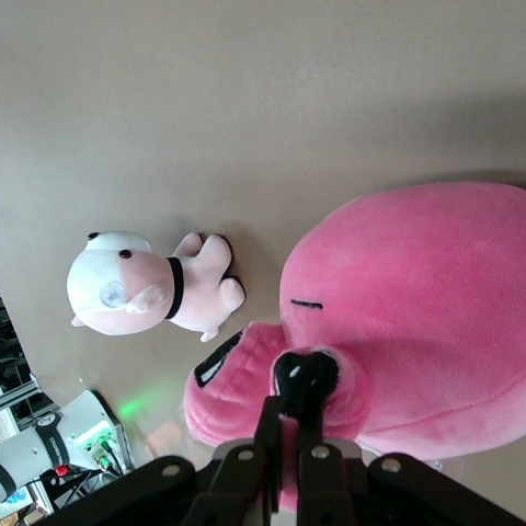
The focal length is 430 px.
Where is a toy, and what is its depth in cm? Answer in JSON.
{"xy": [125, 289], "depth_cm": 41.8}
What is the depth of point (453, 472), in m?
0.412
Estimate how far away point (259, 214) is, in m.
0.463
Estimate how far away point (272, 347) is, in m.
0.188
